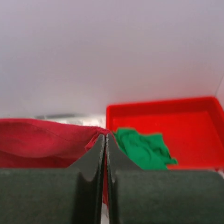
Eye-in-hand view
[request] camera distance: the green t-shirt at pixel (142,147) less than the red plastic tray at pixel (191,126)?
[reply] Yes
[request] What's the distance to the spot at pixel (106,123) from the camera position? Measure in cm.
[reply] 71.2
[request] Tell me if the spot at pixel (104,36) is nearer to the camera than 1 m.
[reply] Yes
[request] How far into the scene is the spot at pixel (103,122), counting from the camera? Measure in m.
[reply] 0.817
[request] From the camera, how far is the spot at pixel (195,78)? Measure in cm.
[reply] 67.8
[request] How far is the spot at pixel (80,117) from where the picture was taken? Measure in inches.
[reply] 33.6
